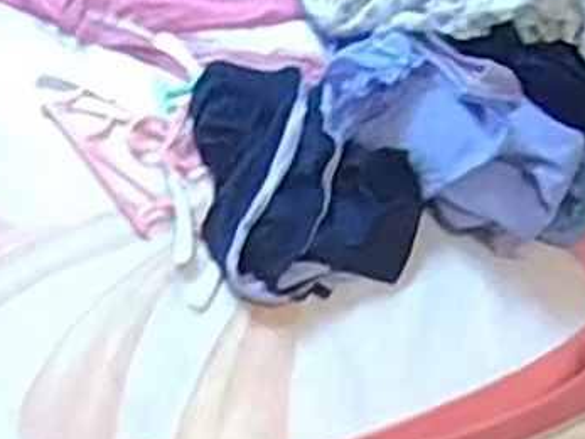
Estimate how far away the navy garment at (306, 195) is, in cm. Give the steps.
Opposite edges: (297, 68), (297, 300)
Real size ≈ 24.6 cm
Size in pixels = 300 − 68 = 232 px
Focal length ≈ 1110 px
Depth = focal length × real size ÷ size in pixels = 1110 × 24.6 ÷ 232 = 117.7 cm
